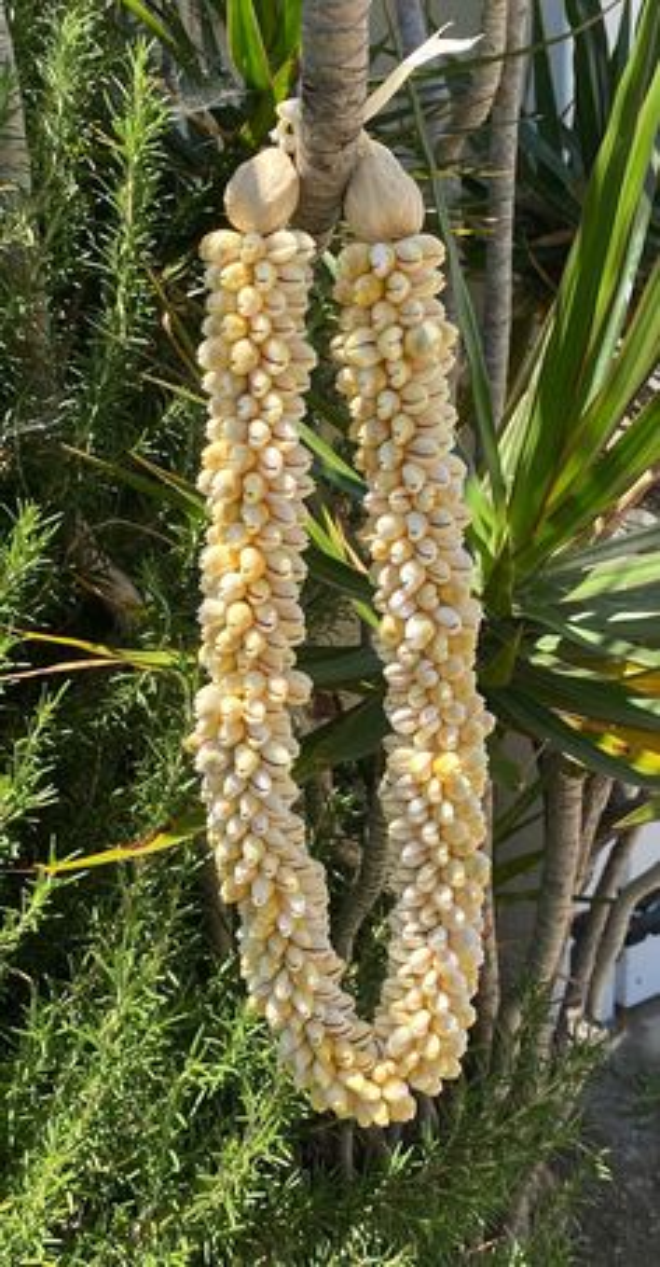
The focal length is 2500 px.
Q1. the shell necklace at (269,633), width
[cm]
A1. 12.8 cm

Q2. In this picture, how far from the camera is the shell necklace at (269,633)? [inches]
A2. 46.3 in

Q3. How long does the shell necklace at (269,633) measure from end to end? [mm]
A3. 460 mm

